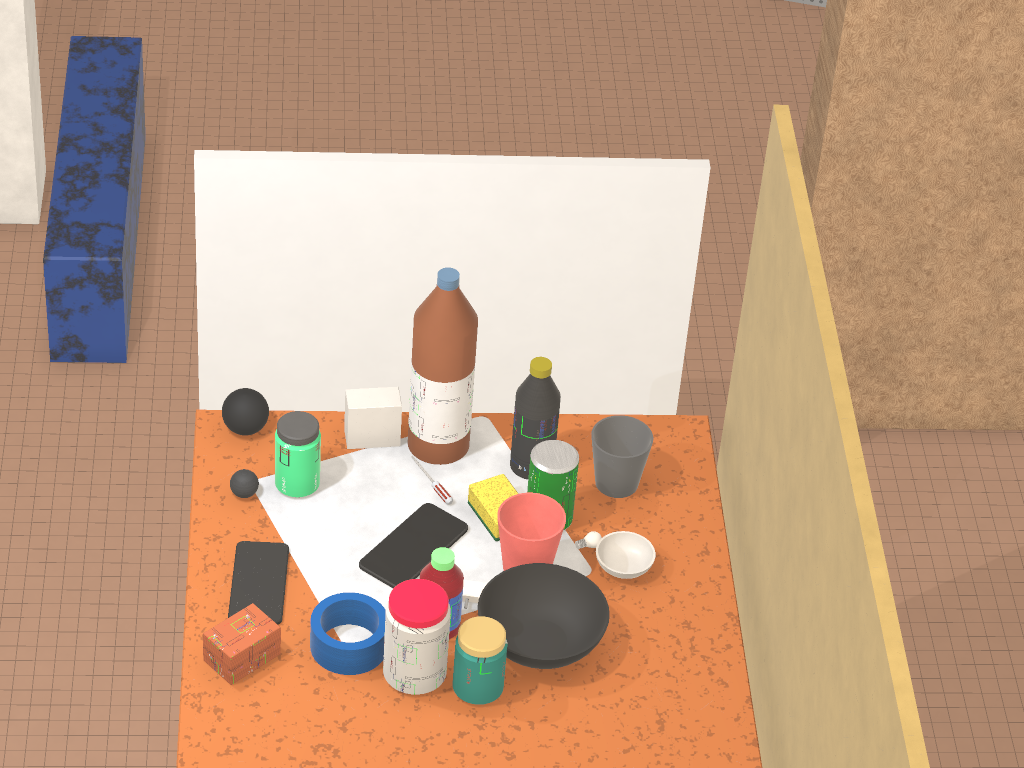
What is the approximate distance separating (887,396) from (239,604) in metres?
1.64

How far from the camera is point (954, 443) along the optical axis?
4.84 meters

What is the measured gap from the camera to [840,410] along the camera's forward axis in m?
3.10

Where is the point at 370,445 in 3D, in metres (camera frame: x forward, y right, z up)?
(3.793, -0.200, -0.087)

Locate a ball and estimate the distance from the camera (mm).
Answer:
[245,411], 3755 mm

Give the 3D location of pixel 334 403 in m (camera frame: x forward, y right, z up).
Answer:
(4.247, -0.280, -0.031)

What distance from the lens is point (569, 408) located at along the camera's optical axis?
4279mm

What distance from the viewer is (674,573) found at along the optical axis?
143.71 inches

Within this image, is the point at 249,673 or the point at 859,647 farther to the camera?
the point at 249,673

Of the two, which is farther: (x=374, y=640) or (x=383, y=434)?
(x=383, y=434)

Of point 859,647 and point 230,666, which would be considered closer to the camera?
point 859,647

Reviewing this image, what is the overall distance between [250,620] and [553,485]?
456 mm

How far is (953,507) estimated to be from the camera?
4715 millimetres

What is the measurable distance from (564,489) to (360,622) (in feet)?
1.10

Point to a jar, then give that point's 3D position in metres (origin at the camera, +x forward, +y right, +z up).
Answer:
[416,636], at (3.379, -0.120, -0.317)

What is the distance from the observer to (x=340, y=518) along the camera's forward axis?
3.69 meters

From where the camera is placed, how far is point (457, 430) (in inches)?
147.49

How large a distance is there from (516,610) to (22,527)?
1282mm

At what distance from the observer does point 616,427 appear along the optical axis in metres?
3.75
